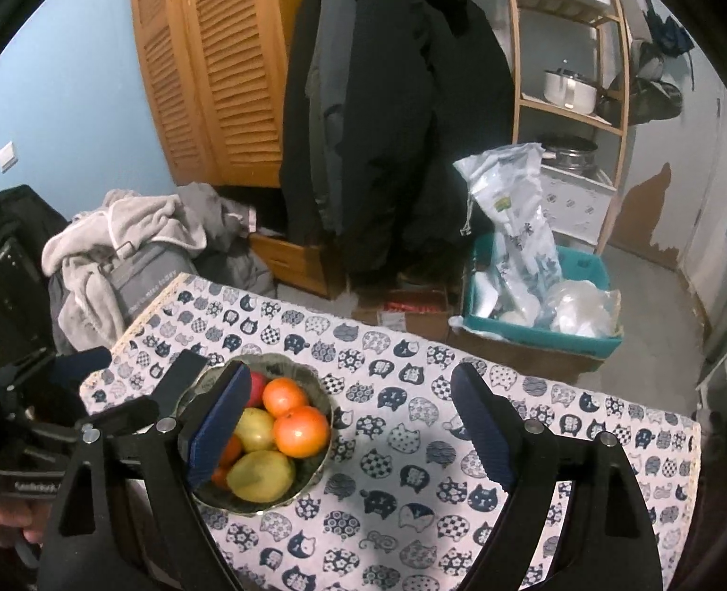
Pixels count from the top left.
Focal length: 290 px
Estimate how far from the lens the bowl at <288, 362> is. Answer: Close to 445 mm.
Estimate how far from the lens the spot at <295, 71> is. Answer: Close to 488 mm.
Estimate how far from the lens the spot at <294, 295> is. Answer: Close to 1078 mm.
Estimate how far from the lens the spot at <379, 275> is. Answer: Close to 955 mm.
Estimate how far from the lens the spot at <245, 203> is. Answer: Close to 1004 mm.
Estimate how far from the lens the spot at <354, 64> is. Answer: Close to 410 mm.
